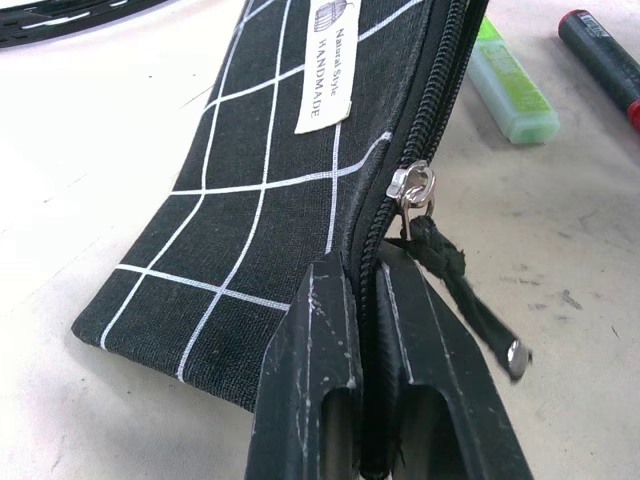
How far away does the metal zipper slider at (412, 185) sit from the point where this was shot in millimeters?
81
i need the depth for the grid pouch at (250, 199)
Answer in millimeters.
152
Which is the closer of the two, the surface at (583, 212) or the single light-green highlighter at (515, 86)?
surface at (583, 212)
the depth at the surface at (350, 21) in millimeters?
138
